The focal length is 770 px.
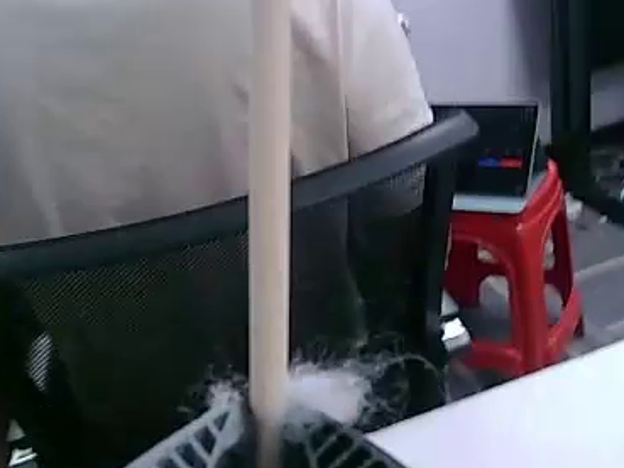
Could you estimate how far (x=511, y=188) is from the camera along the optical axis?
4.259 ft

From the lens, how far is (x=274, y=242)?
12.5 cm

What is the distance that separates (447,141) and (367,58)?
94 mm

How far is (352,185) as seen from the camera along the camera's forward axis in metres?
0.615

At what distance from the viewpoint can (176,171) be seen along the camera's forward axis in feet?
2.090

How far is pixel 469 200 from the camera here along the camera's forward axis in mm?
1310

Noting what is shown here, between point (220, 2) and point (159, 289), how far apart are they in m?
0.240

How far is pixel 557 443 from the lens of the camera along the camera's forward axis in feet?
1.591

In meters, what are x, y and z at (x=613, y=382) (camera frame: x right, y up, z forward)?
(0.199, -0.099, 0.516)

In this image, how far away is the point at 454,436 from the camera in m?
0.500

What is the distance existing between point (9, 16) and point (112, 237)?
183 millimetres

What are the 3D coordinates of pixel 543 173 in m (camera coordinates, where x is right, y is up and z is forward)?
(0.397, 0.104, 1.344)

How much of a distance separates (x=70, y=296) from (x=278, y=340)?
55.7cm

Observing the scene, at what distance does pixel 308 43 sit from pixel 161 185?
167 millimetres

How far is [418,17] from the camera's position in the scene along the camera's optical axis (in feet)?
6.544

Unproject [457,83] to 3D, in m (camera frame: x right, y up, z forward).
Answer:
(0.392, 0.406, 2.112)

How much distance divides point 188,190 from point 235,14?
148mm

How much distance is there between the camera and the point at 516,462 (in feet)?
1.568
